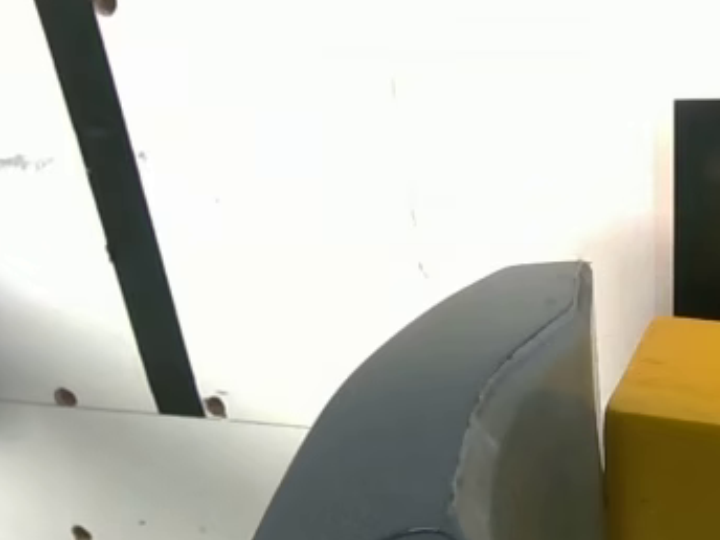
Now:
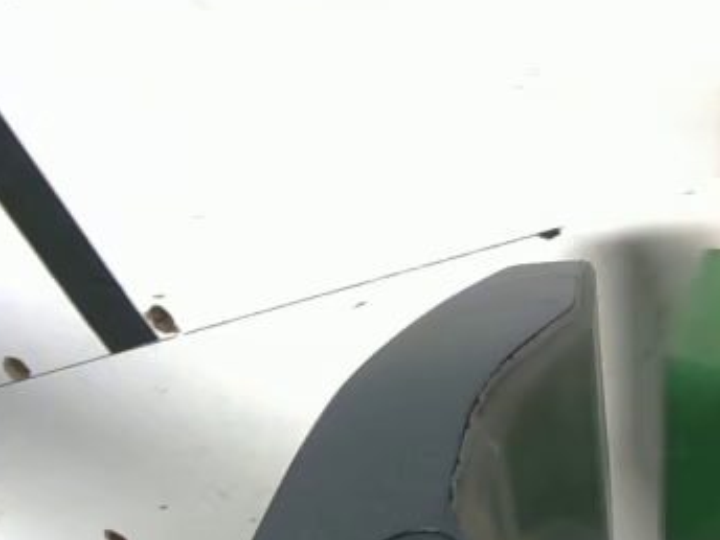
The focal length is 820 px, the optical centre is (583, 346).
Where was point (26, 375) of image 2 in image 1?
[71, 404]
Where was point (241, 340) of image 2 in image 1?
[274, 437]
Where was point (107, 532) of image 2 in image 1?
[75, 527]
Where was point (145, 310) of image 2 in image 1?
[205, 397]
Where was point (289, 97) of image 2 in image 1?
[382, 322]
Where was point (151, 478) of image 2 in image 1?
[144, 501]
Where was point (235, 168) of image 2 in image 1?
[324, 344]
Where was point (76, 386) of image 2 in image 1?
[112, 424]
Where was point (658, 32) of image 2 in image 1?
[616, 375]
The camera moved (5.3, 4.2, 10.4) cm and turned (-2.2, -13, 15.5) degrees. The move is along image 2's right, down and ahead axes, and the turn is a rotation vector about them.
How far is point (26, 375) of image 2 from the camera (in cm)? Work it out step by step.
Same point in image 1: (71, 404)
Lens distortion: too large to triangulate
Depth ≈ 23.5 cm
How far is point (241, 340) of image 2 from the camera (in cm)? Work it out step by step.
Same point in image 1: (274, 437)
Lens distortion: small
Without the rotation = (274, 437) rotated by (2.2, 13, -15.5) degrees = (500, 452)
Parallax in x = 500 - 241 = 259 px
Pixels from centre = 500 - 583 = -83 px
Depth = (focal length × move right - pixels from centre × move ahead) / parallax = (820 × 5.3 - (-83) × 10.4) / 259 = (4346 - (-863.2)) / 259 = 5209.2 / 259 = 20.1 cm
